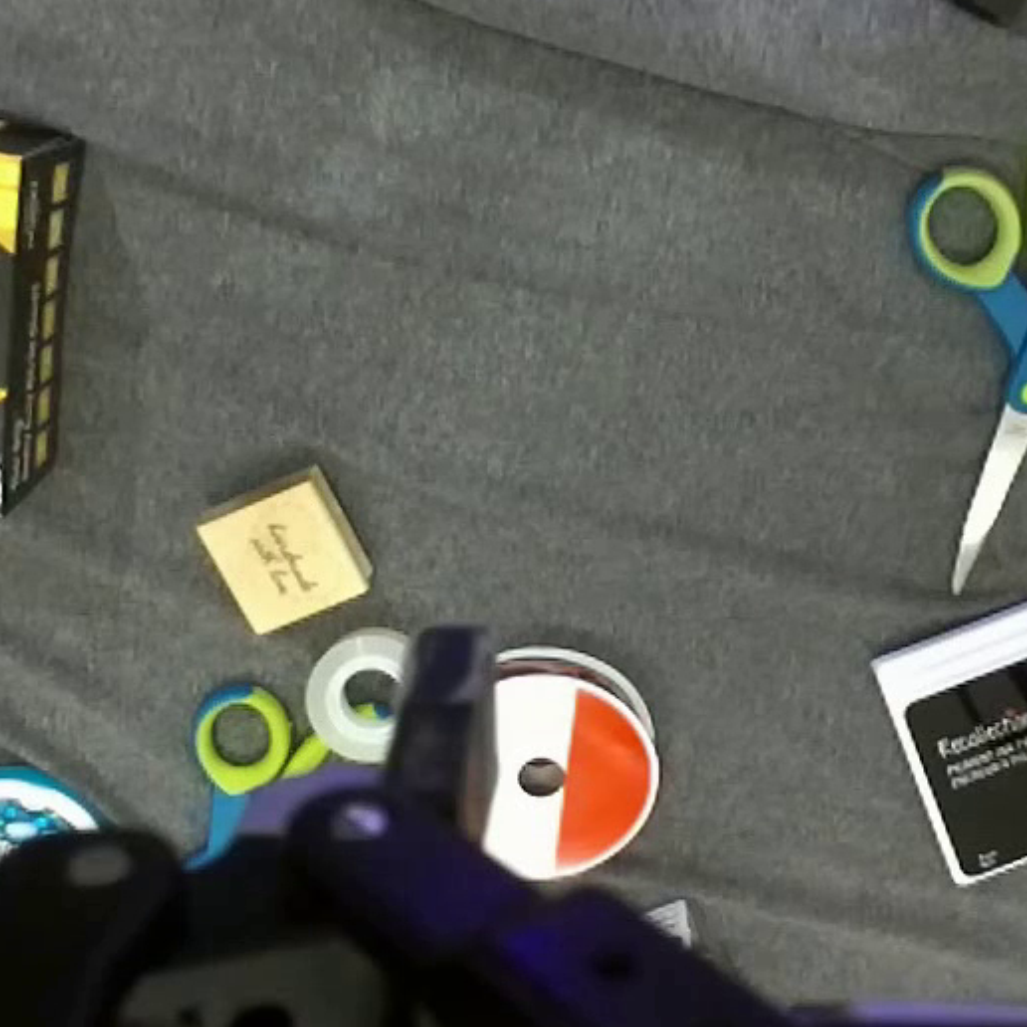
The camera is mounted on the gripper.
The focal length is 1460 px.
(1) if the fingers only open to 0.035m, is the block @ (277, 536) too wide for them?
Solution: yes
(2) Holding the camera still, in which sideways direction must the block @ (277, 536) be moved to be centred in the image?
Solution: right
